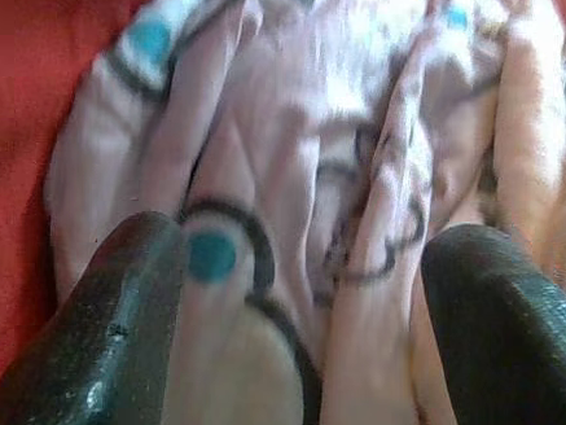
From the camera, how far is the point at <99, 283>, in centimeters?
7.2 cm or so.
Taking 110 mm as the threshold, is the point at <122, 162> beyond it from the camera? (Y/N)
Y
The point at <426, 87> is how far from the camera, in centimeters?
The camera is 29.1 cm from the point at <426, 87>.
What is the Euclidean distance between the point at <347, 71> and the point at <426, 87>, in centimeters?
Estimated: 5.2 cm.
